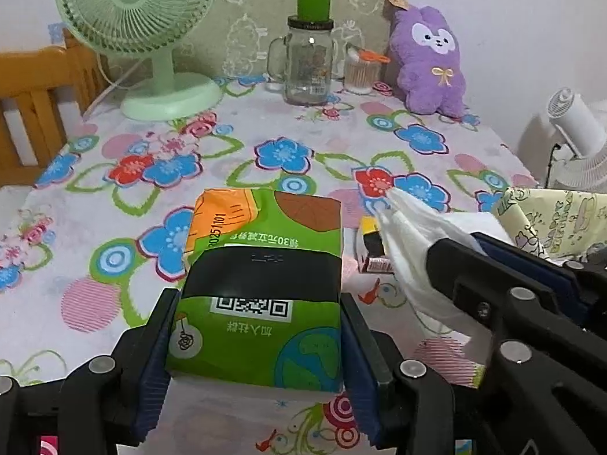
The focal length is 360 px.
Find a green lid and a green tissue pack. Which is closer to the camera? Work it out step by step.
Green lid: pixel (313, 4), depth ≈ 46.0 cm
Green tissue pack: pixel (258, 309), depth ≈ 9.9 cm
Depths: 9.9 < 46.0
Answer: green tissue pack
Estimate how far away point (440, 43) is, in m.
0.515
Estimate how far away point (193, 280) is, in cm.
10.6
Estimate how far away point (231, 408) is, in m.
0.209
